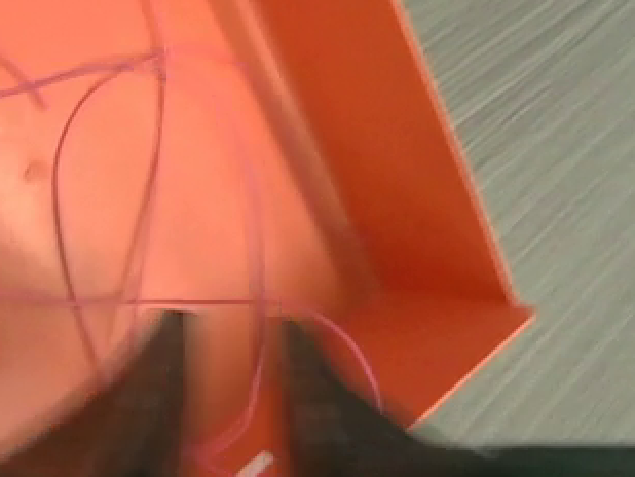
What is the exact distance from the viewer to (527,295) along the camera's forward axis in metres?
0.349

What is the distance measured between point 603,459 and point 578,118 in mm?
355

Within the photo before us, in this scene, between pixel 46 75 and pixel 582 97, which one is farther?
pixel 582 97

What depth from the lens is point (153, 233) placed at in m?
0.235

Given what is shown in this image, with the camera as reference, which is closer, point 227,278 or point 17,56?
point 17,56

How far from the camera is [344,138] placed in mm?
258

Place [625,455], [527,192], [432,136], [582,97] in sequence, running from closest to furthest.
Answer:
[625,455] < [432,136] < [527,192] < [582,97]

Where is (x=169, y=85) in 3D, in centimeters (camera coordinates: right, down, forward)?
(-4.4, -4.6, 23.7)

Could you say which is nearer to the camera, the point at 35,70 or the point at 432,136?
the point at 35,70

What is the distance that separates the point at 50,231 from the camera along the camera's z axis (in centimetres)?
21.5

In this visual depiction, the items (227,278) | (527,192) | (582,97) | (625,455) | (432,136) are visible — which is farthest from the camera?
(582,97)

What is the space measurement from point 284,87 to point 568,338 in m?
0.186

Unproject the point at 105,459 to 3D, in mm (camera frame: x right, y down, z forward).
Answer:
(-20, 21, 76)

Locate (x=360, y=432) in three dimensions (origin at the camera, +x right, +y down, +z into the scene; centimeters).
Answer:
(0.4, 2.1, 8.7)

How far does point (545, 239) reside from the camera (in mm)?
356

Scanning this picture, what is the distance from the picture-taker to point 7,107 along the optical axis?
0.206m

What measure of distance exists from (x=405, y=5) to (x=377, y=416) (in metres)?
0.233

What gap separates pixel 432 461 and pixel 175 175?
17.6 cm

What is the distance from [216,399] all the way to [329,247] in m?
0.065

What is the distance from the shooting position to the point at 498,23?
333mm

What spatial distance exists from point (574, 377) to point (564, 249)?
58 mm

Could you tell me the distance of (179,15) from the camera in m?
0.238

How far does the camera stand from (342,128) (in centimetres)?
25.6
